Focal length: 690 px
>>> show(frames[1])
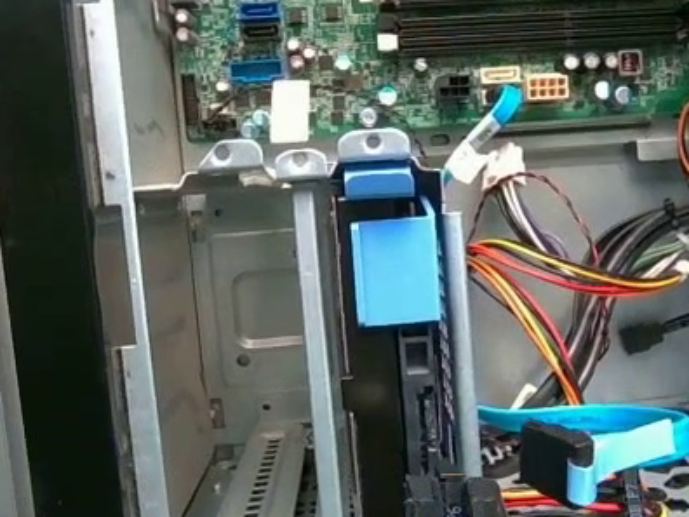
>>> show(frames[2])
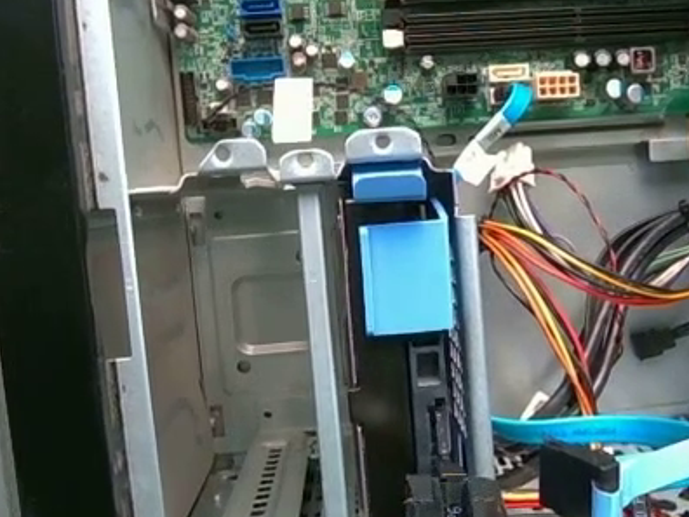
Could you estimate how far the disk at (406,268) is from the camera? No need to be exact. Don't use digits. sixteen centimetres
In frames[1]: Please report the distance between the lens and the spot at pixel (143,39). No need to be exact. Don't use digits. twenty-six centimetres
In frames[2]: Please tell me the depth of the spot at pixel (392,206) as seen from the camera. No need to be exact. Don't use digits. sixteen centimetres
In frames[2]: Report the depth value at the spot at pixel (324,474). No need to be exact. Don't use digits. seventeen centimetres
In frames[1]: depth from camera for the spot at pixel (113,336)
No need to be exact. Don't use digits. sixteen centimetres
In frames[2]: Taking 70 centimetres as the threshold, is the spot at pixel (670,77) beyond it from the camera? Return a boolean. false
